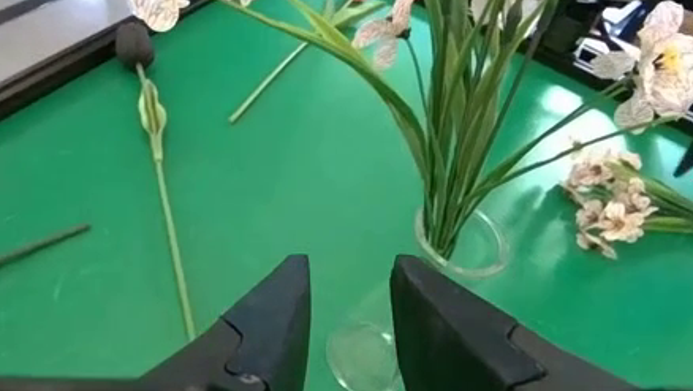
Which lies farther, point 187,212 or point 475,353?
point 187,212

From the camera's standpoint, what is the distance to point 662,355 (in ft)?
1.407

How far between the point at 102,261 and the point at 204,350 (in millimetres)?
317

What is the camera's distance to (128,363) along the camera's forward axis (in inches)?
11.97

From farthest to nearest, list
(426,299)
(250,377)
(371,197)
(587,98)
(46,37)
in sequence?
(46,37)
(587,98)
(371,197)
(426,299)
(250,377)

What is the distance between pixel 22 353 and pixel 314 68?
38.5cm

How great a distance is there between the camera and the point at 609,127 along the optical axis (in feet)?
2.084

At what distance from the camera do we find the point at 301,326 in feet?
0.291

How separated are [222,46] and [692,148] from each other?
0.461 m

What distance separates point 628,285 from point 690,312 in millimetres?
54

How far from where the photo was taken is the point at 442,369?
2.92 inches

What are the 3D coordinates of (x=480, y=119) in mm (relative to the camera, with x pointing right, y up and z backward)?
(56, 32, -225)

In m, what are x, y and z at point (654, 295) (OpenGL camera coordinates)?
(0.262, -0.085, -0.470)

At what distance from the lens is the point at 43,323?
30.3 cm

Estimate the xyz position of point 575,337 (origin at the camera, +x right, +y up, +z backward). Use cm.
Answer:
(17.4, -10.9, -41.6)

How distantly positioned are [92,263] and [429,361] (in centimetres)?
32.2

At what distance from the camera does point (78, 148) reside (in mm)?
397

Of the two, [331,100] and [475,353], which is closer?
[475,353]

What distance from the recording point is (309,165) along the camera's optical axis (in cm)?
45.5

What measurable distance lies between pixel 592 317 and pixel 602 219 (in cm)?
9.3

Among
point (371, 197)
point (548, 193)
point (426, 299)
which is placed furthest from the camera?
point (548, 193)

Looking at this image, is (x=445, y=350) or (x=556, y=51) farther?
(x=556, y=51)

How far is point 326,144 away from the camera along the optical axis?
1.571 feet
